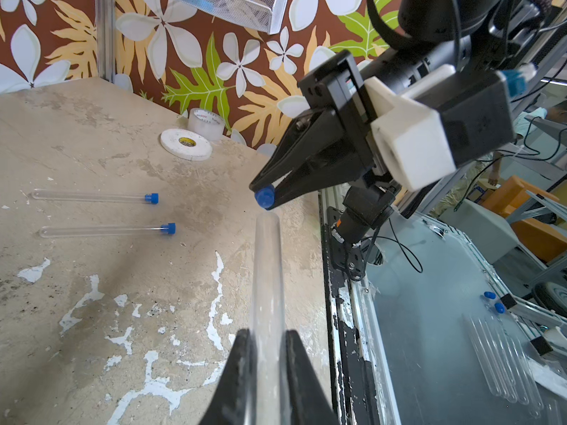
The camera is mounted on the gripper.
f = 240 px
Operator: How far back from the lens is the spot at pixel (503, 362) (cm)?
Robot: The spot at pixel (503, 362) sits about 48.7 cm away.
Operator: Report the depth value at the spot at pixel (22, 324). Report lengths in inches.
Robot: 8.5 in or so.
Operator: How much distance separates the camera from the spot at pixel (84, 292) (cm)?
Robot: That's 25.9 cm.
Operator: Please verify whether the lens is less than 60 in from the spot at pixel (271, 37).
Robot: yes
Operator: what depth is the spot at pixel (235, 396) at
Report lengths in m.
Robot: Its depth is about 0.063 m.
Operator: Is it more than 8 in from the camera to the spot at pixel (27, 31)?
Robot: yes
